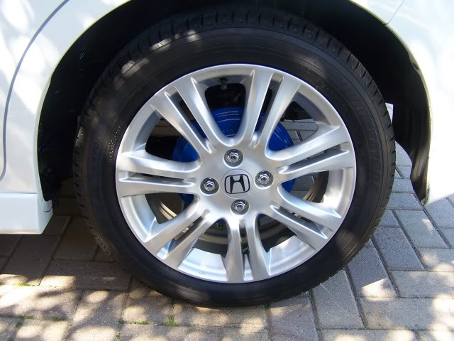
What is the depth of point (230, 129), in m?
0.934
